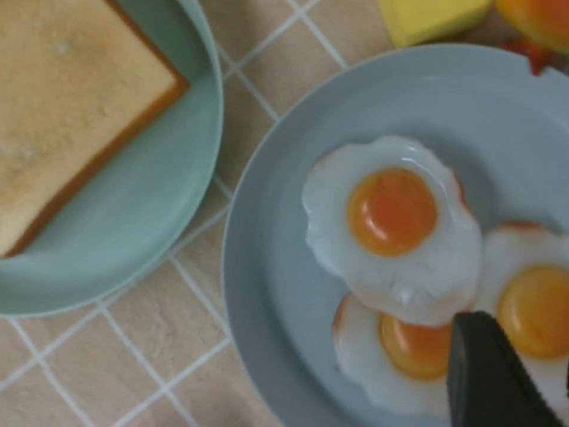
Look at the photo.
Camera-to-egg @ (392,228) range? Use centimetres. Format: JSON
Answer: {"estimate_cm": 22.6}
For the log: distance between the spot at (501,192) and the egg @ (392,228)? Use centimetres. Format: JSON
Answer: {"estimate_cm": 5.4}
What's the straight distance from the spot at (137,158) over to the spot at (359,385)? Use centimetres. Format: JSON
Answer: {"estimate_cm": 14.7}
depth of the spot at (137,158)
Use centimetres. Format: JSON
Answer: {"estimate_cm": 25.9}
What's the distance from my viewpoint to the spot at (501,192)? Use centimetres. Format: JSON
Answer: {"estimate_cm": 23.6}
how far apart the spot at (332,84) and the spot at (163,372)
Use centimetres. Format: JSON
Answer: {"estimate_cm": 15.3}
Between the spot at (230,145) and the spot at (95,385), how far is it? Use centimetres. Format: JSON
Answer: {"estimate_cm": 13.0}
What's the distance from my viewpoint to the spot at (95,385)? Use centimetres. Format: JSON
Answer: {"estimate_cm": 26.0}
